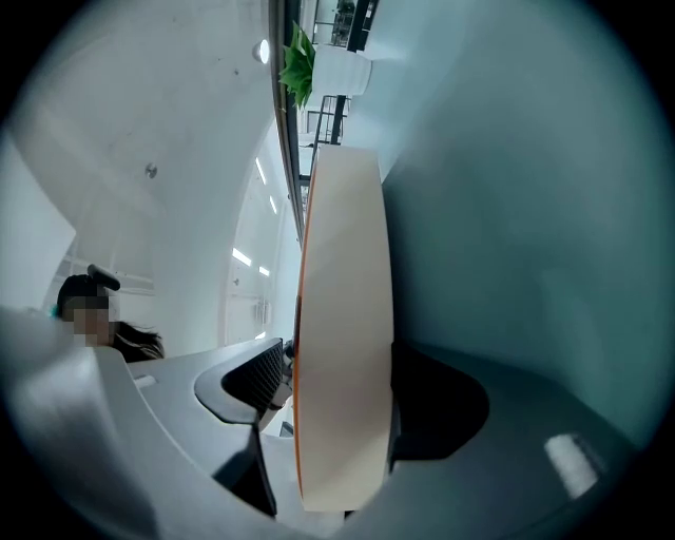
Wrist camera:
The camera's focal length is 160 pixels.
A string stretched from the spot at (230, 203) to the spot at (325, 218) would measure 2.797 metres.
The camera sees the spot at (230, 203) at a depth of 2.131 metres.
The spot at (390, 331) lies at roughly 0.082 metres from the camera.
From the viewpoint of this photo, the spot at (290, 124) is 0.479 metres away.
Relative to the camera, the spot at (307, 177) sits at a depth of 0.823 metres.
